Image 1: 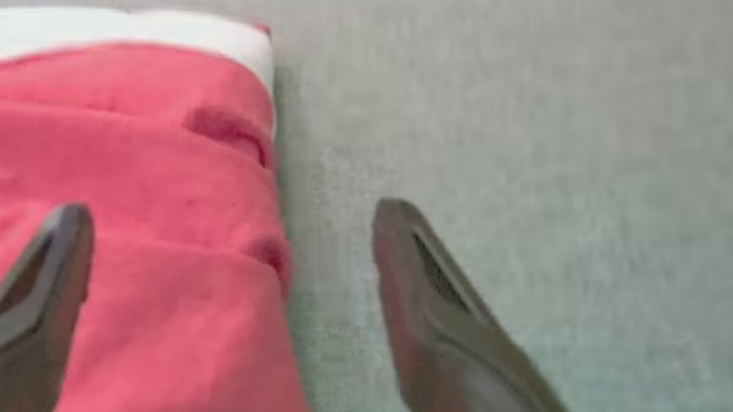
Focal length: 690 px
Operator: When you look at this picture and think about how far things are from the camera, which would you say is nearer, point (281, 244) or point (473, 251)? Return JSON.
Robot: {"estimate": "point (281, 244)"}
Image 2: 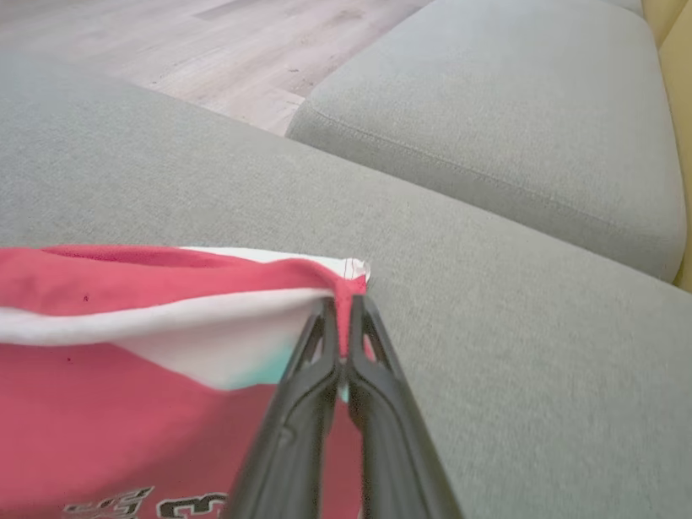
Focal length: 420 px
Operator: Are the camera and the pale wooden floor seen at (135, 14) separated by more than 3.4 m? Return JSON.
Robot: {"estimate": false}
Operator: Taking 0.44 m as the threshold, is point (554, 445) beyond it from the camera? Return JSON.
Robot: {"estimate": false}
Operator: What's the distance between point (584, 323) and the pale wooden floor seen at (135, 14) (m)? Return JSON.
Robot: {"estimate_m": 1.96}
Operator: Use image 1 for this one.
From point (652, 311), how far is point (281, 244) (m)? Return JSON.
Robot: {"estimate_m": 0.08}
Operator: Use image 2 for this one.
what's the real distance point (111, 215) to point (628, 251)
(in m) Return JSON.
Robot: {"estimate_m": 0.56}
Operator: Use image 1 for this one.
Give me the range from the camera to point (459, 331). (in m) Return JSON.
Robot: {"estimate_m": 0.09}
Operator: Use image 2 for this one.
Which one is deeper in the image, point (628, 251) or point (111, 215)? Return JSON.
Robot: {"estimate": "point (628, 251)"}
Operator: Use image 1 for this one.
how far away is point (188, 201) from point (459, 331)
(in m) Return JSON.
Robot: {"estimate_m": 0.07}
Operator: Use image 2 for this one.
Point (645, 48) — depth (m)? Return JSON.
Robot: {"estimate_m": 0.95}
